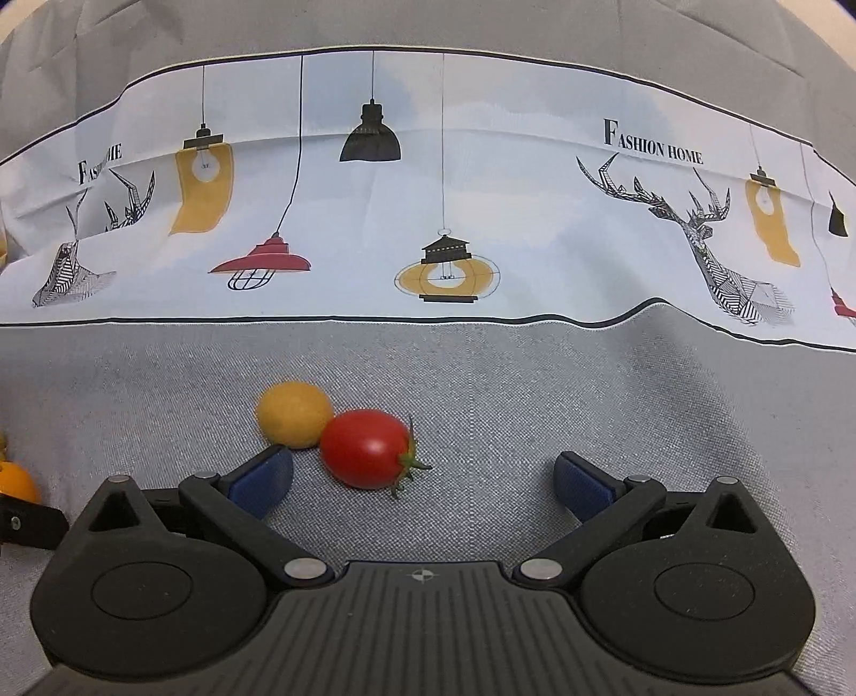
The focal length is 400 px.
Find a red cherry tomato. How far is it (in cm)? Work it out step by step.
Location: (368, 449)
Edge pixels: (364, 409), (364, 489)
Span in pixels = 489 - 409 = 80 px
True span ~ 2.8 cm
Depth = focal length * true span / span in pixels = 400 * 2.8 / 80 = 14.0 cm
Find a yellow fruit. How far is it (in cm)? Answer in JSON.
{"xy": [293, 413], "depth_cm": 14.1}
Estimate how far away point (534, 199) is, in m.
0.320
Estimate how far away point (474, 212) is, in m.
0.308
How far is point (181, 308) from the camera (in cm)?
23.1
